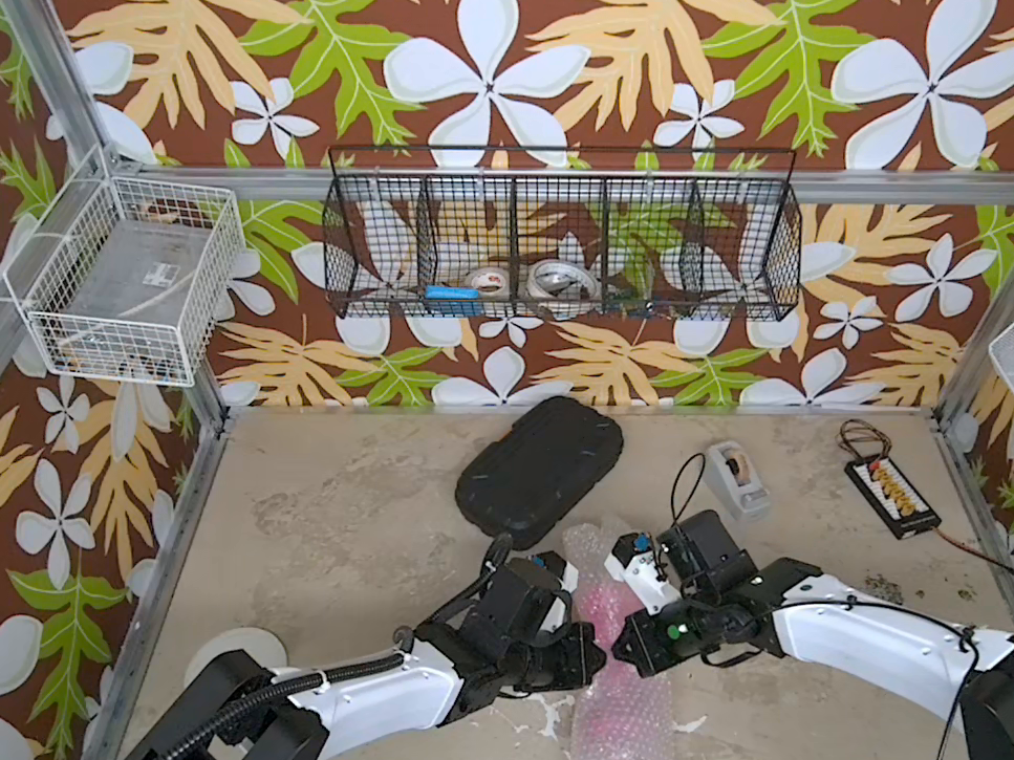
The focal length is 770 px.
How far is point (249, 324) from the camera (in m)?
1.141
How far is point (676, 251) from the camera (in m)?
1.012
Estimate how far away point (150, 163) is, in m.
0.948
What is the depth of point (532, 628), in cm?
73.0
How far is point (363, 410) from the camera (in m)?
1.272
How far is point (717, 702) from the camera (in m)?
0.923
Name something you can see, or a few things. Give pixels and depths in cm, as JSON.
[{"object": "black hard plastic case", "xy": [522, 477], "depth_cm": 110.4}, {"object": "black battery holder with wires", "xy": [865, 449], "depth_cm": 115.2}, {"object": "black wire basket", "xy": [426, 232], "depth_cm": 98.3}]
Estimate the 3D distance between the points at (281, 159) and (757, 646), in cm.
79.3
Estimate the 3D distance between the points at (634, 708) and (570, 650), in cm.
11.2
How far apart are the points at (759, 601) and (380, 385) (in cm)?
79.1
